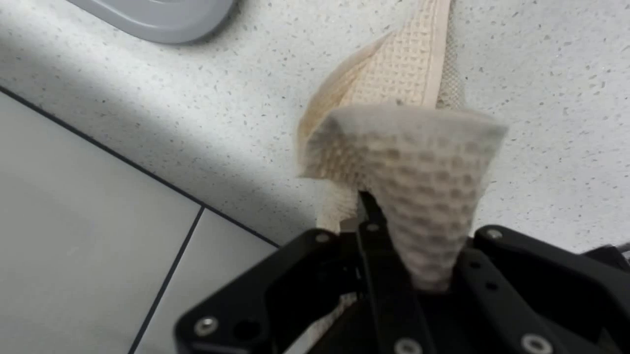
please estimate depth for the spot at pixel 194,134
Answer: 0.298m
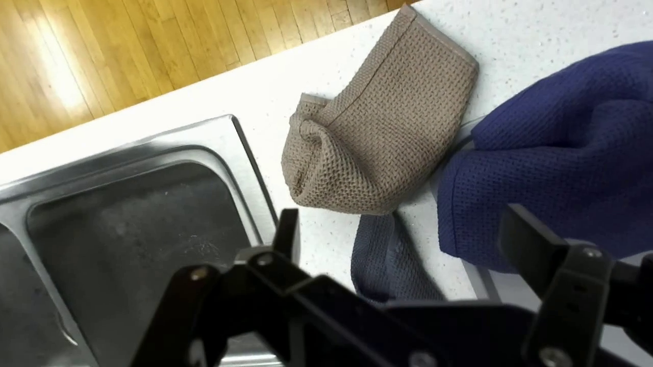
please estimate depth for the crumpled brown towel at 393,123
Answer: 0.347m
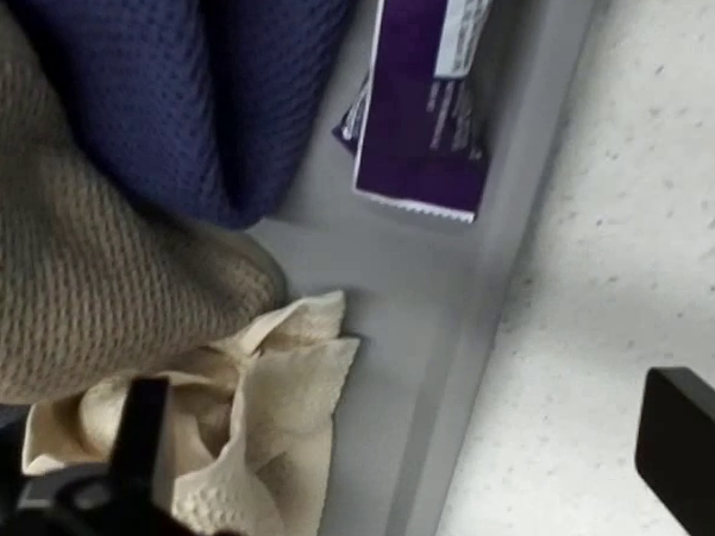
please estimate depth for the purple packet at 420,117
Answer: 0.262m
